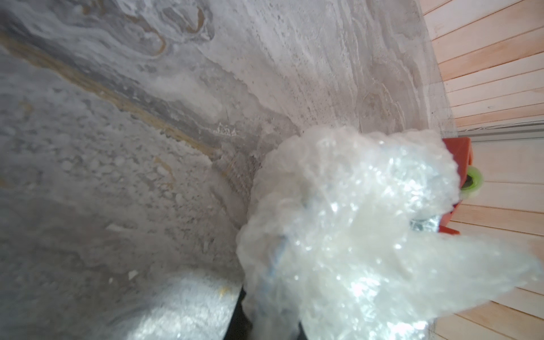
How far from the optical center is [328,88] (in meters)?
0.171

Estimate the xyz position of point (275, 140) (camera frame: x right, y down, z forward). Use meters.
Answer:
(0.006, -0.022, 0.135)

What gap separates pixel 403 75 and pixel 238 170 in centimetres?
31.0

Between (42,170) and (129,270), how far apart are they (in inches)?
1.92

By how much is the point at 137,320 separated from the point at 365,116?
248 millimetres

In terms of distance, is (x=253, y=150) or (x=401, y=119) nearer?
(x=253, y=150)

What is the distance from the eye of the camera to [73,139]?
0.073 metres

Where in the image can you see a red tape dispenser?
(456, 156)

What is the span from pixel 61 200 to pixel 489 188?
0.888 m

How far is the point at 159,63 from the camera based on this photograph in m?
0.090

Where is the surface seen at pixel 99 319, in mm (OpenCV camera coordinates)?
(-70, 57, 79)

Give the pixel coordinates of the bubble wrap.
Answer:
(339, 220)

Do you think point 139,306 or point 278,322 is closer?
point 278,322

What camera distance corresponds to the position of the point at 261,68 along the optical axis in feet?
0.411

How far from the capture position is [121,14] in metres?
0.080

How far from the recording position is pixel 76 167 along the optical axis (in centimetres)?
7.4

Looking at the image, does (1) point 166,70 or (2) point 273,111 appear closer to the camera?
(1) point 166,70

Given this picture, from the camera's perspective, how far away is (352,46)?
0.634 feet

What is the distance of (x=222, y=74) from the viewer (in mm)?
109
